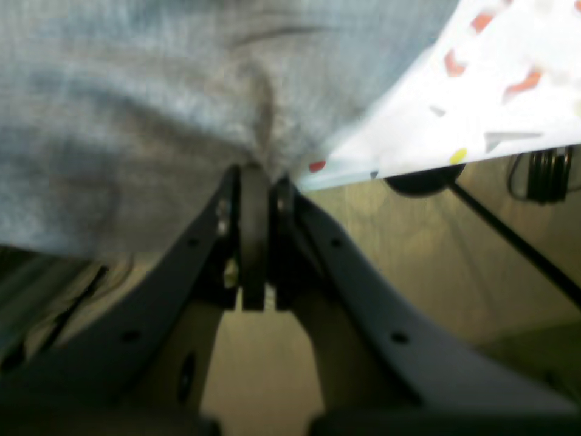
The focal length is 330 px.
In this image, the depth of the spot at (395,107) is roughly 15.6 cm.
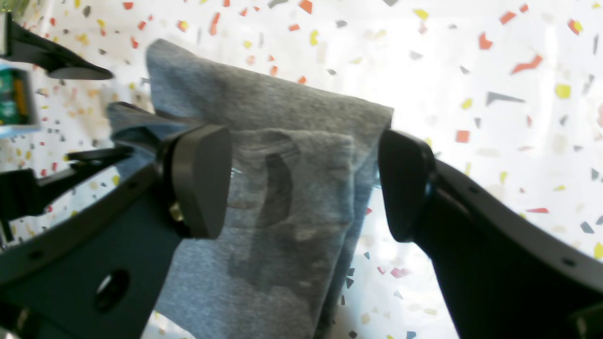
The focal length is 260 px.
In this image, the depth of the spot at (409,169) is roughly 8.2 cm.
